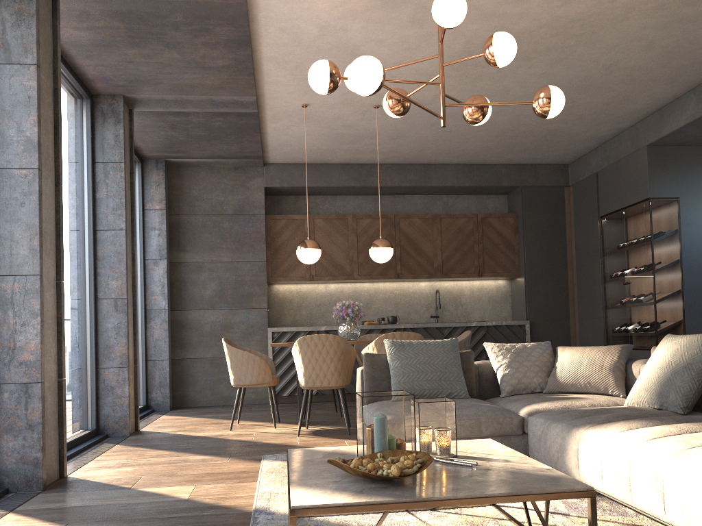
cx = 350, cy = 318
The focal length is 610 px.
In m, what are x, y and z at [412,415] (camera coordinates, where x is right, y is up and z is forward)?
(0.23, -0.36, 2.26)

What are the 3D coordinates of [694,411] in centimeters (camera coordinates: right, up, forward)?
(170, -46, 301)

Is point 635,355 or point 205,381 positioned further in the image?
point 205,381

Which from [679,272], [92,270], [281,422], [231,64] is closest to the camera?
[231,64]

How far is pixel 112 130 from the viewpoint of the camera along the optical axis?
17.5 feet

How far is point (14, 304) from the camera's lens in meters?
3.37

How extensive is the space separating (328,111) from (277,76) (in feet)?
3.10

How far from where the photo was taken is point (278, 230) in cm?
784

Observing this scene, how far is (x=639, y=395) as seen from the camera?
10.7ft

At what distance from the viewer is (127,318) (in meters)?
5.30

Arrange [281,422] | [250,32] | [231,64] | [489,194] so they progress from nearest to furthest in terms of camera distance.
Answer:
[250,32]
[231,64]
[281,422]
[489,194]

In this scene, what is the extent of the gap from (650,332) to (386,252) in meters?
3.07

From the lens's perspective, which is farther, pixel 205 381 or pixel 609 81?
pixel 205 381

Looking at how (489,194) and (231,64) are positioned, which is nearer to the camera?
(231,64)

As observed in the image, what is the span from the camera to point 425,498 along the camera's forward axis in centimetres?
179

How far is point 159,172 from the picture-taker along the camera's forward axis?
23.7 ft

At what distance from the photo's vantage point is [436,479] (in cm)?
201

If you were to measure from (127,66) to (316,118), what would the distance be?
198 cm

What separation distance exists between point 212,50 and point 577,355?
11.4 ft

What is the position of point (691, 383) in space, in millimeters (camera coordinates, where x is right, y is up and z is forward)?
(1664, -317, 2960)

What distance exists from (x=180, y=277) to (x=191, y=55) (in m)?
3.37

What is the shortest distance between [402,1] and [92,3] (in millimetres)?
2022

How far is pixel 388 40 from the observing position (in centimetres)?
461
